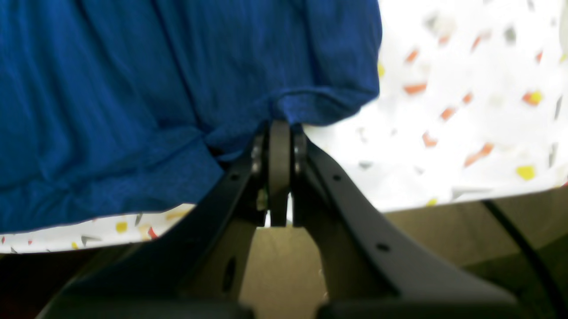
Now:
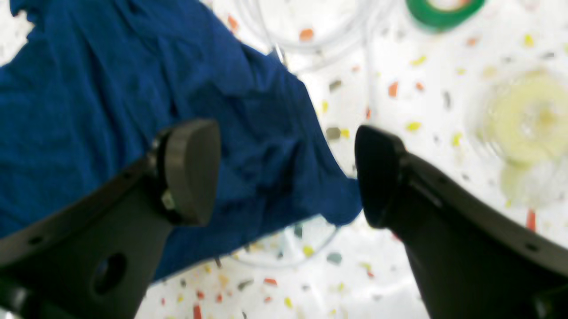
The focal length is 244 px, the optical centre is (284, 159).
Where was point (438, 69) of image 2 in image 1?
out of view
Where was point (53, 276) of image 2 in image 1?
on the gripper
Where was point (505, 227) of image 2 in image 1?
on the gripper
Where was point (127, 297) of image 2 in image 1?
on the gripper
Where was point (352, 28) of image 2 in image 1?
out of view
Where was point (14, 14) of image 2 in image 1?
out of view
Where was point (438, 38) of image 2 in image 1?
out of view
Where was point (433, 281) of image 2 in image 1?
on the gripper
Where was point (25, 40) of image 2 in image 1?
out of view
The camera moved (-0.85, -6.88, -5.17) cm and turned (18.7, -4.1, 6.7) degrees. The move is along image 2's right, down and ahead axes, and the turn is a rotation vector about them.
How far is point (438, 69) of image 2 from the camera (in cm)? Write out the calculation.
Same point in image 1: out of view, so can't triangulate
Estimated depth ≈ 18.0 cm
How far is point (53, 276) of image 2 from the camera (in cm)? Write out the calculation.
Same point in image 1: it moves with the camera, so can't triangulate
Estimated depth ≈ 4.6 cm
